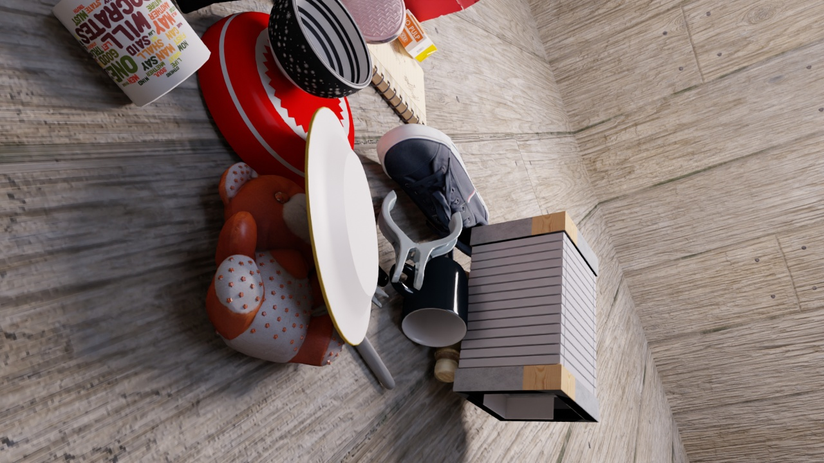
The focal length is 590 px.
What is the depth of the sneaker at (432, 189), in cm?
88.2
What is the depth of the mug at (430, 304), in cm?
77.8
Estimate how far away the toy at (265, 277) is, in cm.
52.7
